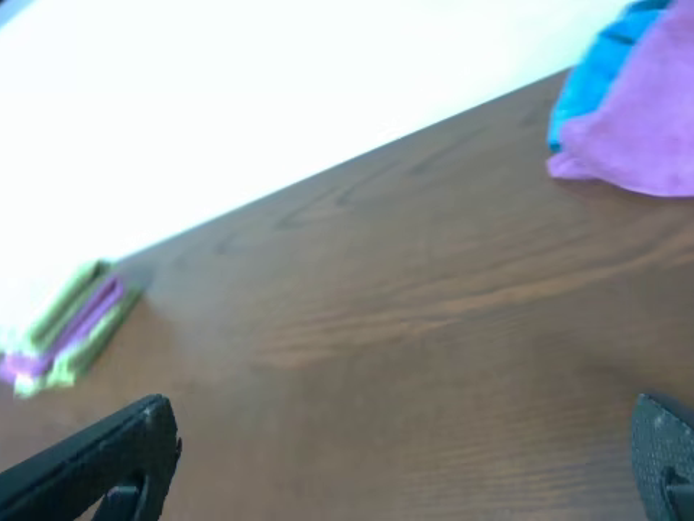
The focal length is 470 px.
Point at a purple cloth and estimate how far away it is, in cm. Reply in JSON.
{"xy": [19, 363], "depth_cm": 58.1}
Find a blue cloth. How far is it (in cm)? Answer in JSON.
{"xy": [594, 73], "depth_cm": 44.9}
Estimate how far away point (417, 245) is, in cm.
44.4
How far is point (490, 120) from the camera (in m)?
0.548
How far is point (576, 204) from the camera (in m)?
0.382
